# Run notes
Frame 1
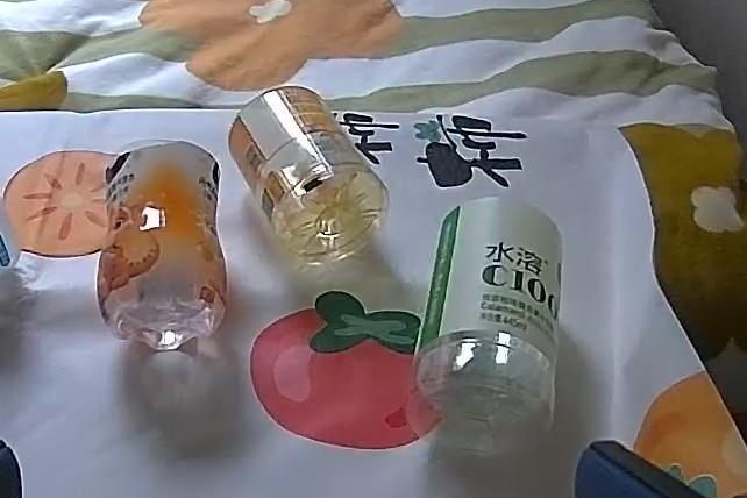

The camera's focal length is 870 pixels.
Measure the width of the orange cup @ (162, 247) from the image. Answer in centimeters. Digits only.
5.3

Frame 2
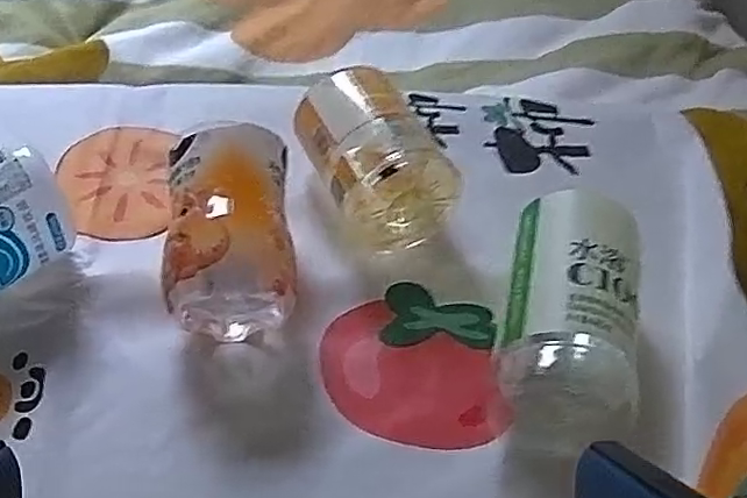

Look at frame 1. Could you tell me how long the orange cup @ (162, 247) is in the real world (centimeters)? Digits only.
9.8

